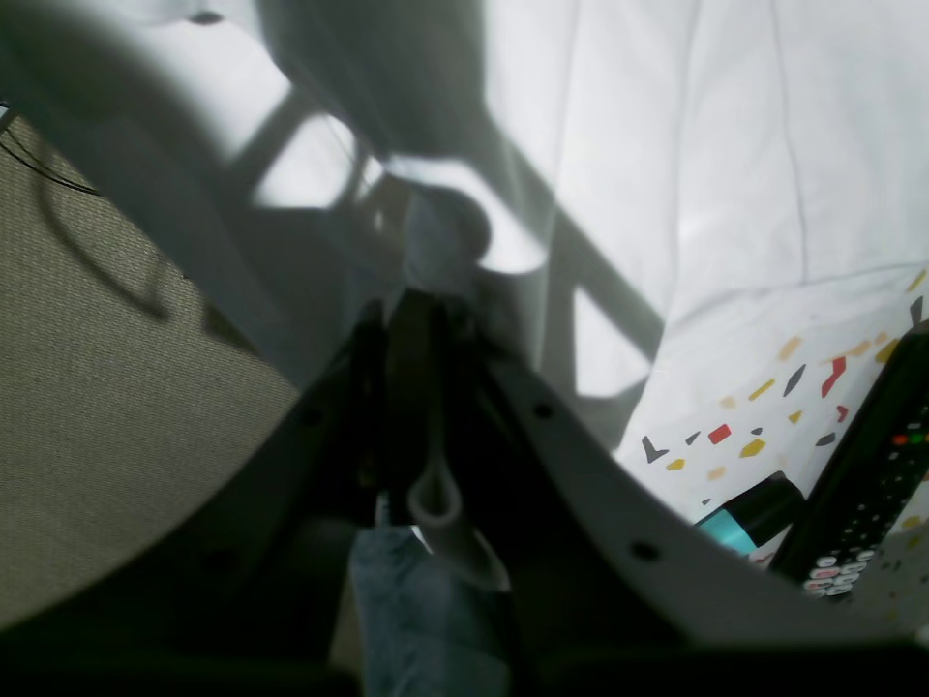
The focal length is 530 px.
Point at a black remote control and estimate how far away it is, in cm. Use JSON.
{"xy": [887, 455], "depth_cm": 24.7}
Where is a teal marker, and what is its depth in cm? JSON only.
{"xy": [747, 518], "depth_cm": 24.3}
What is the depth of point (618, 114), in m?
0.157
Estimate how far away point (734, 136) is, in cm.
17.4
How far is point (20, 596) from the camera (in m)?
1.034
